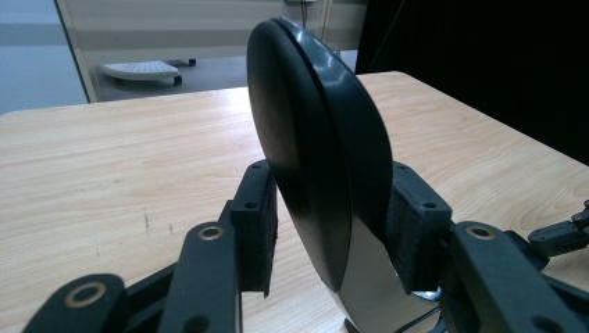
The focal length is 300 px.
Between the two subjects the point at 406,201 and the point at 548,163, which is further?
the point at 548,163

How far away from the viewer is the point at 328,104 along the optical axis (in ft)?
0.221

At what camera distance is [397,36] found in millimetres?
1415

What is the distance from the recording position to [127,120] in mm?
442

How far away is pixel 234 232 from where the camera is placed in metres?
0.072

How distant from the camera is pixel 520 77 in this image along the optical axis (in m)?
1.009

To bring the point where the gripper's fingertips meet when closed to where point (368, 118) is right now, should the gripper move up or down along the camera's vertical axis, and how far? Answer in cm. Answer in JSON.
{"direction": "up", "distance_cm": 1.8}

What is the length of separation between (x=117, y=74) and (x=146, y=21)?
2.048 feet

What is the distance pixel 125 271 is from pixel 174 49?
138.4 cm

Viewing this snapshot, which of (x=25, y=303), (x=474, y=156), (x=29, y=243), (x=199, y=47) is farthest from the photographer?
(x=199, y=47)

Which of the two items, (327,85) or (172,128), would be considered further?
(172,128)

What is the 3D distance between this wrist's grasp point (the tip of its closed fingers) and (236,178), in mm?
270

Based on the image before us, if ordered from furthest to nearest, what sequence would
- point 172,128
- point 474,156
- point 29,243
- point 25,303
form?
1. point 474,156
2. point 172,128
3. point 29,243
4. point 25,303

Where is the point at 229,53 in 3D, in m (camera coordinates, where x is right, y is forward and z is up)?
(-0.337, 1.553, 0.583)

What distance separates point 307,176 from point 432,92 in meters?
0.712

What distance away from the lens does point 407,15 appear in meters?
1.351

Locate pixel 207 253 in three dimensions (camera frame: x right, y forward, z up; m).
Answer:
(-0.019, 0.064, -0.019)

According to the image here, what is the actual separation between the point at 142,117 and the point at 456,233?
47.7 cm

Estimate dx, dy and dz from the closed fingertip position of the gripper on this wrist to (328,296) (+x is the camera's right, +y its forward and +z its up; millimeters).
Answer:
(20, 149, -106)

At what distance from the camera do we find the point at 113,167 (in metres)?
0.359

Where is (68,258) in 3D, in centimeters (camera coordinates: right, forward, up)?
(-19.7, 26.0, -8.1)

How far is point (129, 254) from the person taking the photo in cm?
27.1

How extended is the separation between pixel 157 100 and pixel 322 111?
1.647 feet

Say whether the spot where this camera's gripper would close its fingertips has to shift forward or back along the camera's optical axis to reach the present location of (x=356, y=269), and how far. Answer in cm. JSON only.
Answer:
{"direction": "back", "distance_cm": 2.6}

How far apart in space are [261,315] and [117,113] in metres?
0.380

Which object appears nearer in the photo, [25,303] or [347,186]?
[347,186]

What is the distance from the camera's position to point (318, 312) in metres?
0.250
